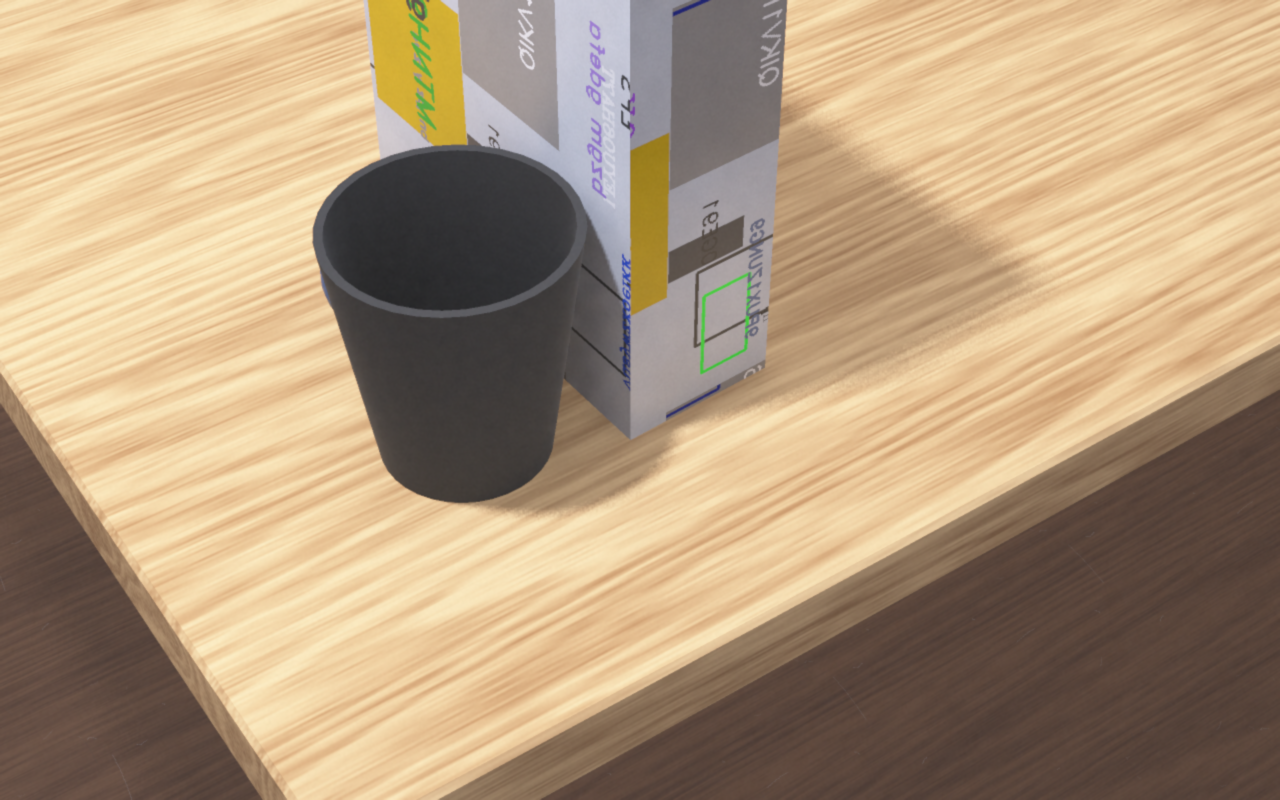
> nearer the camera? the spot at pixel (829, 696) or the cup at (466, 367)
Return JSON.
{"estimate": "cup at (466, 367)"}
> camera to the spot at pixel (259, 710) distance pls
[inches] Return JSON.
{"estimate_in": 23.1}
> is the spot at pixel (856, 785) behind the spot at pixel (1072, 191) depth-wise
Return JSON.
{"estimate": true}
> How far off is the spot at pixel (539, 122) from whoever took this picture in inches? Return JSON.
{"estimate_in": 24.5}
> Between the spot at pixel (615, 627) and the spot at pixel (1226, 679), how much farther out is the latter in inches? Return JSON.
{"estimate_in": 42.4}
